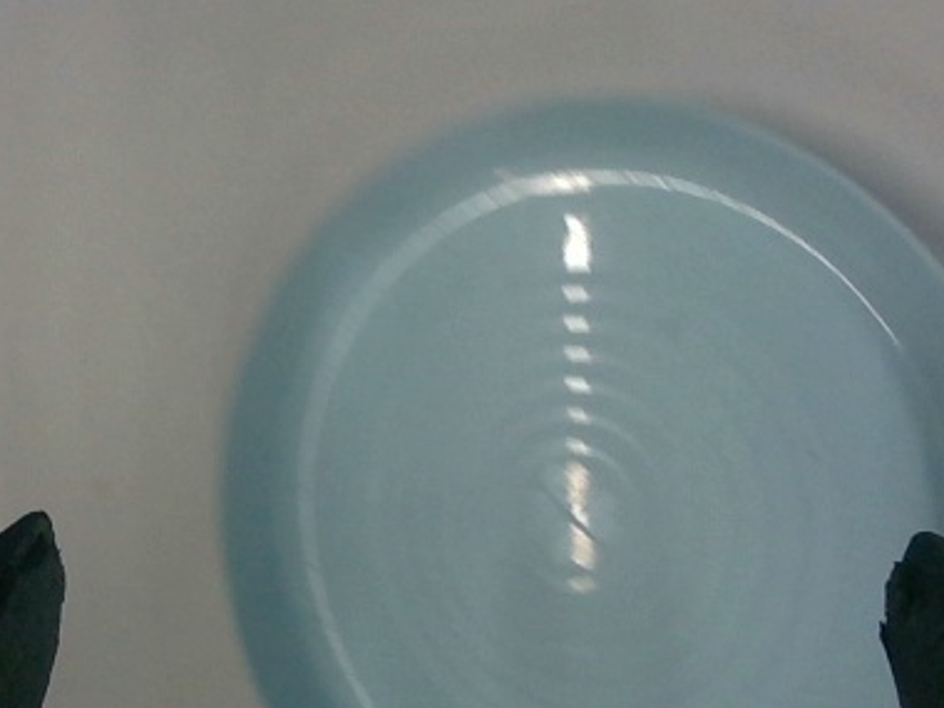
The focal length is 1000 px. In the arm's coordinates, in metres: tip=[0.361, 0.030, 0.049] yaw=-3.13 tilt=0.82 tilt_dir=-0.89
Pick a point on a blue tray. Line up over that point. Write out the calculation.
Blue tray: at (639, 493)
Where the gripper would land: (773, 489)
Offset right in the image ~ -0.029 m
Offset up in the image ~ -0.003 m
Image right, in the arm's axes = (cos(yaw), sin(yaw)) = (cos(-3.13), sin(-3.13)) = (-1.000, -0.012)
Image up, in the arm's axes = (-sin(yaw), cos(yaw)) = (0.012, -1.000)
Move = offset right * image right + offset up * image up = -0.029 * (-1.000, -0.012) + (-0.003) * (0.012, -1.000) = (0.029, 0.003) m
Target = tip + move = (0.361, 0.030) + (0.029, 0.003) = (0.390, 0.033) m
Distance to move = sqrt(0.029**2 + 0.003**2) = 0.029 m
Lined up already (within 0.02 m)? 0.029 >= 0.02, so no
